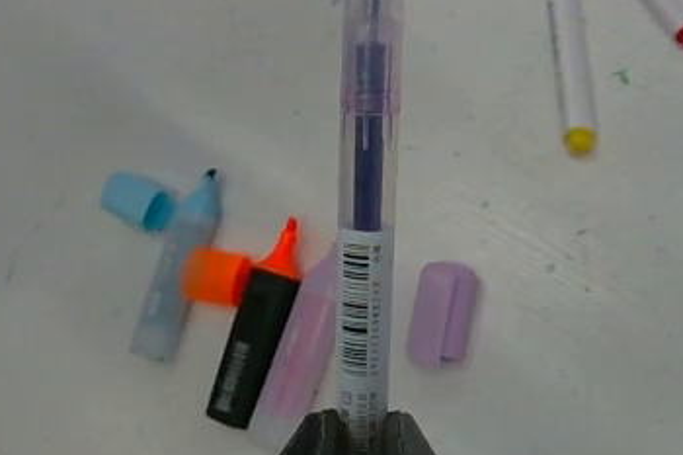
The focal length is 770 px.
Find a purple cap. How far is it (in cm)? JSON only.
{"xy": [449, 286], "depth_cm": 31.1}
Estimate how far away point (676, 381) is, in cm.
27.8
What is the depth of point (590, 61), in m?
0.325
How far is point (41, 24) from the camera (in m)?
0.510
